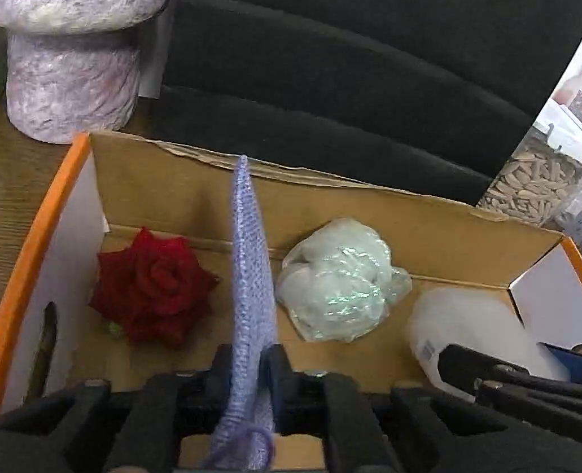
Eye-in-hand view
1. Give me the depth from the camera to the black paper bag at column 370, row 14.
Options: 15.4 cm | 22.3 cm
22.3 cm
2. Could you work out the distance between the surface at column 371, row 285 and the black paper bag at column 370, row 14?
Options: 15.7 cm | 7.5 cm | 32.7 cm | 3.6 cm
15.7 cm
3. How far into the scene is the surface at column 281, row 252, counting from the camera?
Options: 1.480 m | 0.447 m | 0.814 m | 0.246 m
0.246 m
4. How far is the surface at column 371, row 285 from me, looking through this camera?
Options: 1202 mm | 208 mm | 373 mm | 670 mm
208 mm
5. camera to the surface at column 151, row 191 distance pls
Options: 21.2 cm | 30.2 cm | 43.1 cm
21.2 cm
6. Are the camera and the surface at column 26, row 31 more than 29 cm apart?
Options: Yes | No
No
